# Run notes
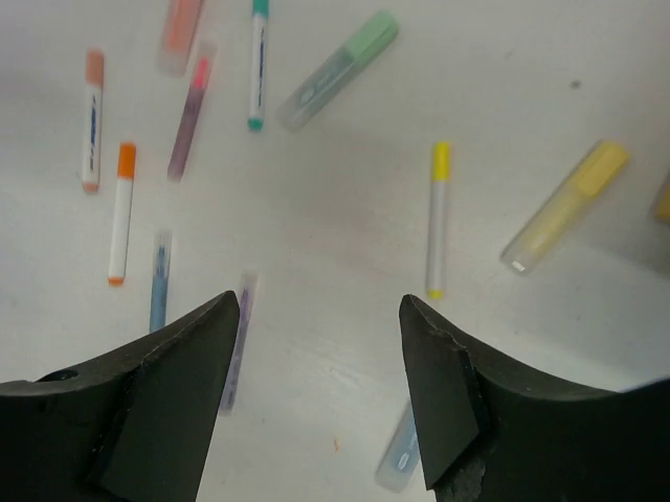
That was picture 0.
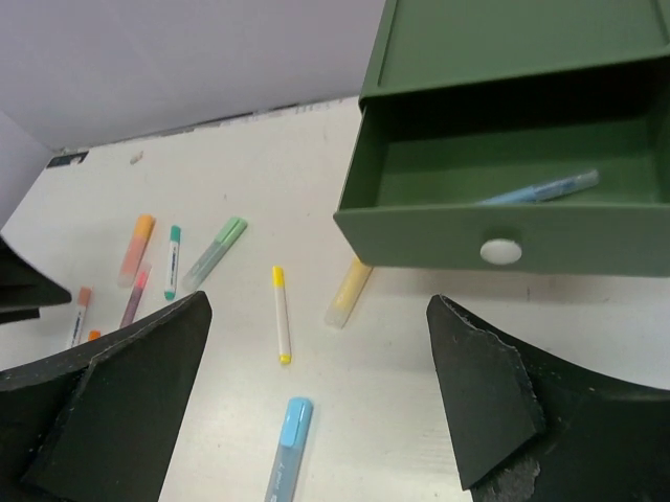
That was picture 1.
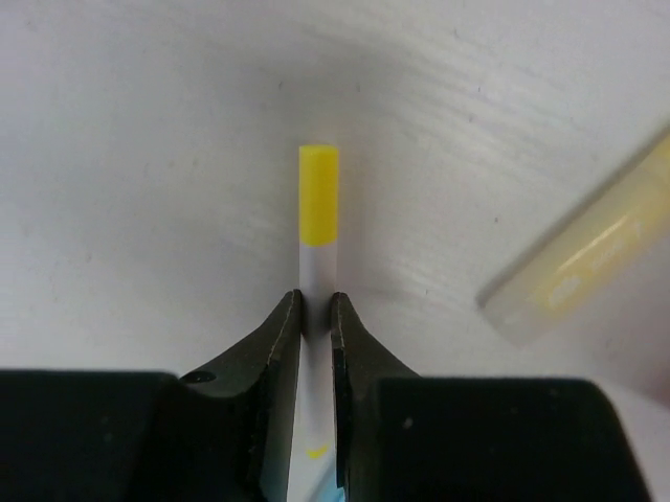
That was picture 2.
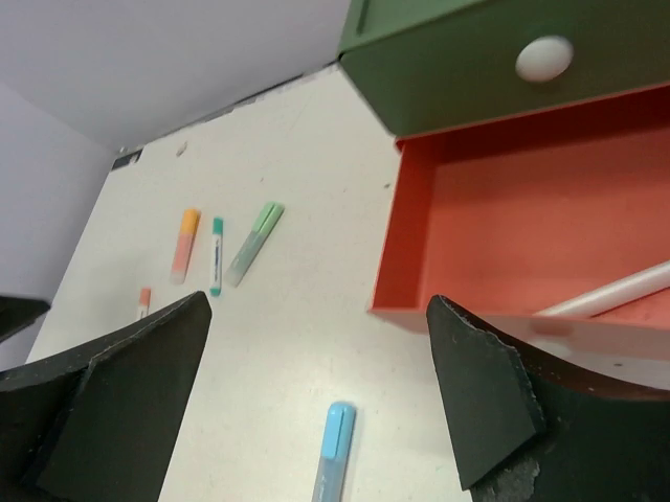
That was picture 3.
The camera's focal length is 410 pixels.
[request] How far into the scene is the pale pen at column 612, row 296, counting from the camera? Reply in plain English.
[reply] The pale pen at column 612, row 296 is at a depth of 22.0 cm.
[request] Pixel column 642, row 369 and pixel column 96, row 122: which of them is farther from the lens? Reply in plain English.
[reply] Between pixel column 642, row 369 and pixel column 96, row 122, the object deeper in the scene is pixel column 96, row 122.
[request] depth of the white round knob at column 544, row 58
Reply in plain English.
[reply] The range from the camera to the white round knob at column 544, row 58 is 17.6 cm.
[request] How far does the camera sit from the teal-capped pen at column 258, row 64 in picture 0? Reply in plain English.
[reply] The distance between the lens and the teal-capped pen at column 258, row 64 in picture 0 is 33.6 cm.
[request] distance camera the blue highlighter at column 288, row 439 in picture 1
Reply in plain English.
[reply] The camera is separated from the blue highlighter at column 288, row 439 in picture 1 by 37.4 cm.
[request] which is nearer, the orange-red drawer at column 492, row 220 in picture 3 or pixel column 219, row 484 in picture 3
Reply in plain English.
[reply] Of the orange-red drawer at column 492, row 220 in picture 3 and pixel column 219, row 484 in picture 3, the lower depth value goes to the orange-red drawer at column 492, row 220 in picture 3.
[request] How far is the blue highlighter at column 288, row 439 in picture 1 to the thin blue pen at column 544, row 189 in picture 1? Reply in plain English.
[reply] Straight-line distance, the blue highlighter at column 288, row 439 in picture 1 to the thin blue pen at column 544, row 189 in picture 1: 29.7 cm.
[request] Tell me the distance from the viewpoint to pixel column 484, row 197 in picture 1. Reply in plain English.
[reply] Relative to the camera, pixel column 484, row 197 in picture 1 sits at a depth of 28.3 cm.
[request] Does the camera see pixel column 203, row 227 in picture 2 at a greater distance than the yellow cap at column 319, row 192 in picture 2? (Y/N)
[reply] Y
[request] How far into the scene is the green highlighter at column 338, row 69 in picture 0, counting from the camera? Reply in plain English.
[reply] Relative to the camera, the green highlighter at column 338, row 69 in picture 0 sits at a depth of 32.4 cm.
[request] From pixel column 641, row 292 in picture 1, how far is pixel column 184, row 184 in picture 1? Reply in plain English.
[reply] The distance from pixel column 641, row 292 in picture 1 to pixel column 184, row 184 in picture 1 is 61.8 cm.
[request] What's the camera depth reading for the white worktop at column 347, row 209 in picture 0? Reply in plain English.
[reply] The distance from the camera to the white worktop at column 347, row 209 in picture 0 is 33.6 cm.
